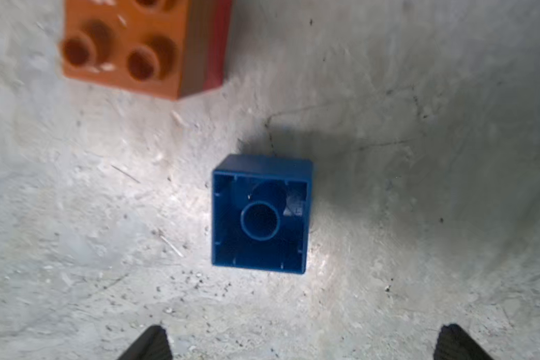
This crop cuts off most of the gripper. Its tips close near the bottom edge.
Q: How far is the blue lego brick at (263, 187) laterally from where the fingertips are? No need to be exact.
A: 1 centimeter left
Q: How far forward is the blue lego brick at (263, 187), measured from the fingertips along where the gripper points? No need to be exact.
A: 3 centimeters
